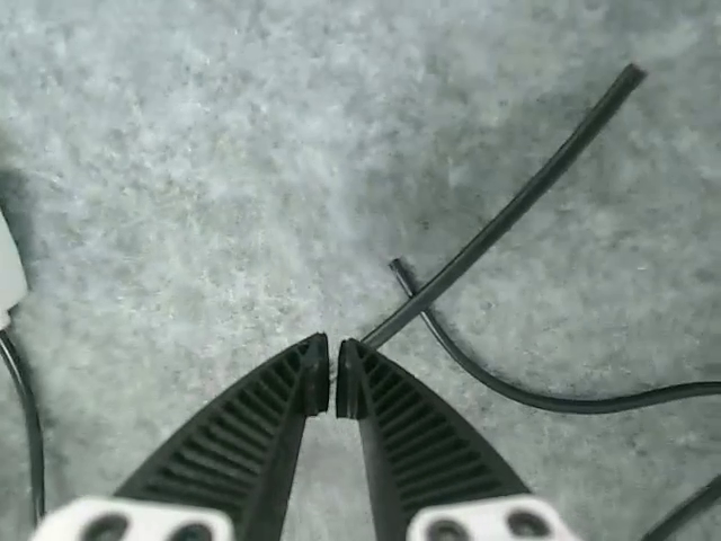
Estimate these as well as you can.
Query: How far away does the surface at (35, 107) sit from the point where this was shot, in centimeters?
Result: I'd say 15.8 centimeters.
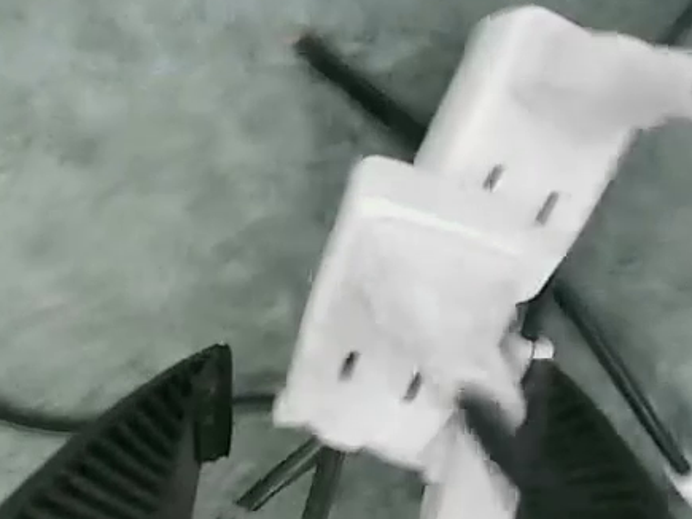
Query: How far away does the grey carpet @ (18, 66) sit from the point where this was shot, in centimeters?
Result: I'd say 14.1 centimeters.
